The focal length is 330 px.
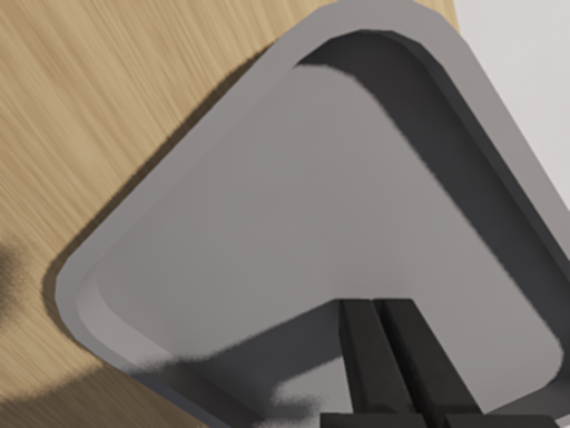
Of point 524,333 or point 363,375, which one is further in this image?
point 524,333

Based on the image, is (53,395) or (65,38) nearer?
(65,38)

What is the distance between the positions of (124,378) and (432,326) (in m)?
0.142

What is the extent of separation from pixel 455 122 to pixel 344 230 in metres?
0.048

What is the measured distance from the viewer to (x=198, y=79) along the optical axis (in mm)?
99

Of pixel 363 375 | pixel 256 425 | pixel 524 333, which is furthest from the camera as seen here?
pixel 256 425

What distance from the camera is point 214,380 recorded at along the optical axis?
0.152 meters

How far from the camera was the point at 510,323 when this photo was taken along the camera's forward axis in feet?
0.439

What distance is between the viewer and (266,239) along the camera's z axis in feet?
0.390

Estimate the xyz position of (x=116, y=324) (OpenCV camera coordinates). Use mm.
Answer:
(-68, 45, 133)

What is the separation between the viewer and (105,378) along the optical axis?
0.157 metres

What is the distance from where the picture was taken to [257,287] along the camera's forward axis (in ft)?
0.421

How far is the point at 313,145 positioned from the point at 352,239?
37 mm

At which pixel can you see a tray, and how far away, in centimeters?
[331,223], 11.6 centimeters

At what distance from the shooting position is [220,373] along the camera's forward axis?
150 mm

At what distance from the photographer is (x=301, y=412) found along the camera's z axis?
0.161 metres

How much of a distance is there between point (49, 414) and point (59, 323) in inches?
2.59

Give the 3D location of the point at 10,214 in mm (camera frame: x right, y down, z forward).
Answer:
(-99, 0, 120)
